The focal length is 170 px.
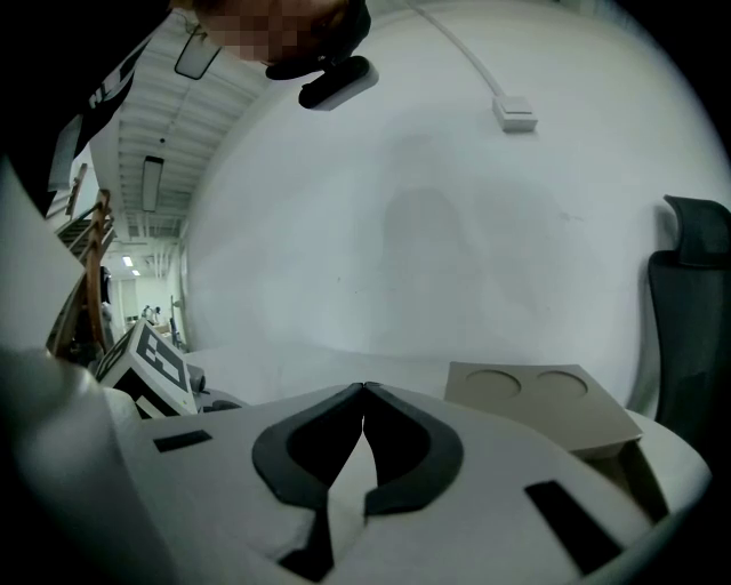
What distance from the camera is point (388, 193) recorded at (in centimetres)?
37.7

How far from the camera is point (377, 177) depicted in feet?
1.26

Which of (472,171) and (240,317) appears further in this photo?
(240,317)

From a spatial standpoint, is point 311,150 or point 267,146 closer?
point 311,150

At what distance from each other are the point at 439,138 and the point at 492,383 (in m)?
0.50

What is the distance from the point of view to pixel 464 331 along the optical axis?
32.9 centimetres

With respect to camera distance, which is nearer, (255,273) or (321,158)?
(321,158)

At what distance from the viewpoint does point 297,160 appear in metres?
0.51

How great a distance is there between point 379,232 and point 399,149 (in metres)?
0.22

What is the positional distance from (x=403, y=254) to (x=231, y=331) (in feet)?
3.48

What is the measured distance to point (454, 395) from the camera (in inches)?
7.83

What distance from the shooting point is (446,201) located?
0.32 metres

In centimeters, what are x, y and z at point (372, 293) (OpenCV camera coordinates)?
(1.4, 0.3, 42.0)

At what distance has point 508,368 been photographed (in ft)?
0.75

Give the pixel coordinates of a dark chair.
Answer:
[691, 298]

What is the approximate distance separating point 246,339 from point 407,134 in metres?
1.05

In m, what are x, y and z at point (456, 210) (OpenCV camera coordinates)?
(0.185, -0.169, 0.315)

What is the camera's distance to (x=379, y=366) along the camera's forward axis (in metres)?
0.40
